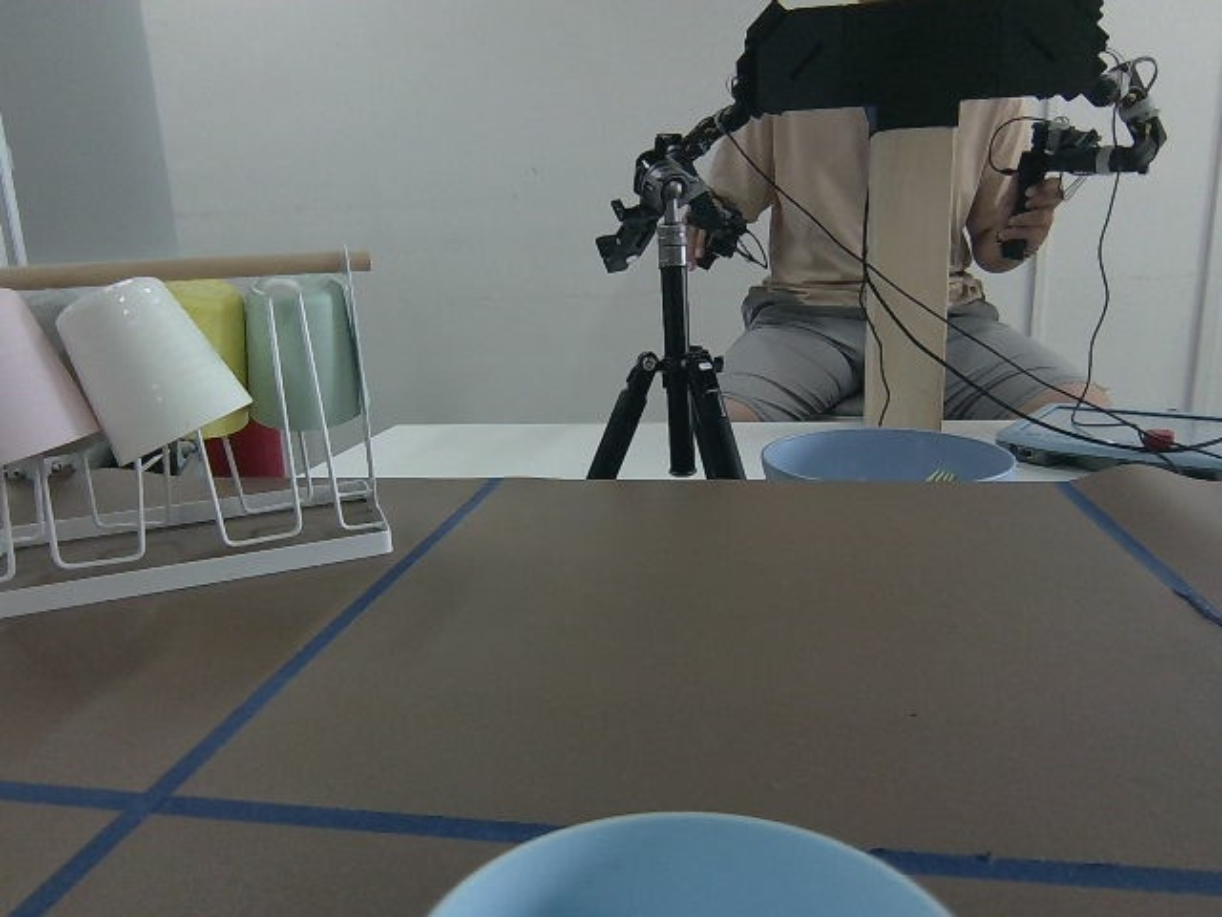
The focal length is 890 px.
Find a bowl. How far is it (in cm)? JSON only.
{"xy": [860, 453], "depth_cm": 80.0}
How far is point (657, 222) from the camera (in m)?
0.707
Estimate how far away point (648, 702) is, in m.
0.350
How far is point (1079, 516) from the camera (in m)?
0.536
